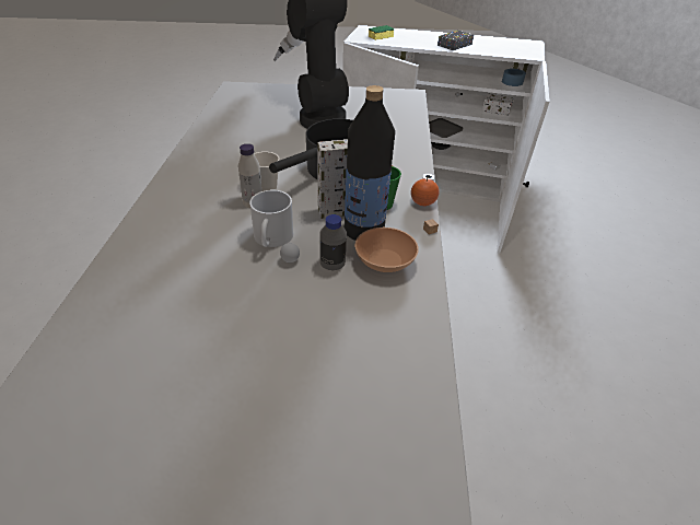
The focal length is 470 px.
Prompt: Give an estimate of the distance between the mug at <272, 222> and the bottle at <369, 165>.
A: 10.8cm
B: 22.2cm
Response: B: 22.2cm

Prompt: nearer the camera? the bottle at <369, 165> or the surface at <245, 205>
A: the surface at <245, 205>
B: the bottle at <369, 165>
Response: B: the bottle at <369, 165>

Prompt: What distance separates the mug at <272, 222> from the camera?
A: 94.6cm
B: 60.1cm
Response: A: 94.6cm

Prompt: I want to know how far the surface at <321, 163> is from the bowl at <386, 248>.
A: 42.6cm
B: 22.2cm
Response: B: 22.2cm

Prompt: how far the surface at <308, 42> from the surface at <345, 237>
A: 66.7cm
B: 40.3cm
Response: A: 66.7cm

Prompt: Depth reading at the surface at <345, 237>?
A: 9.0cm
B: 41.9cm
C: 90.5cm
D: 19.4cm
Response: C: 90.5cm

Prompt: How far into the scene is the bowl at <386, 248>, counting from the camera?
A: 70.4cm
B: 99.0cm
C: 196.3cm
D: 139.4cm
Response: B: 99.0cm

